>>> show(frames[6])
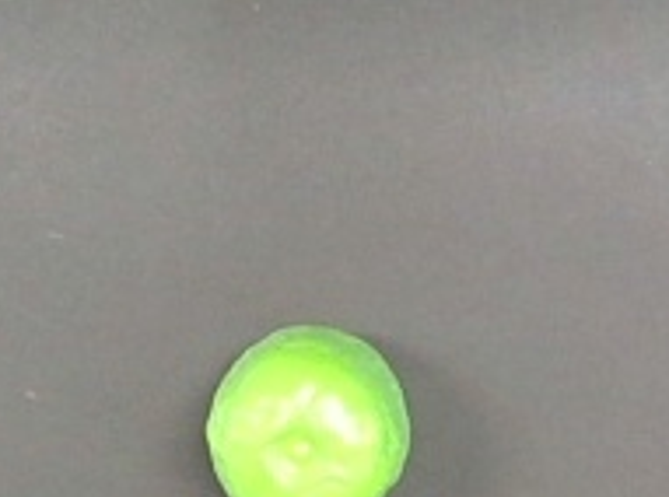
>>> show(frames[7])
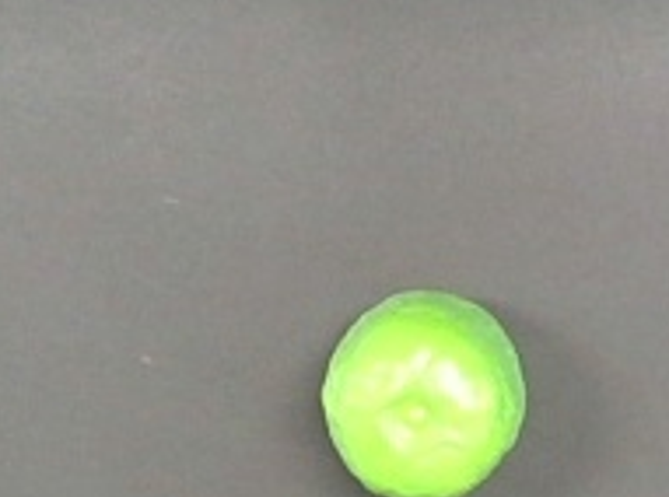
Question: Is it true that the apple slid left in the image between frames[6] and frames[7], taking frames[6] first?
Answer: no

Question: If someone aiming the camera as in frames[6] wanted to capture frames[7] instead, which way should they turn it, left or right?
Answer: left

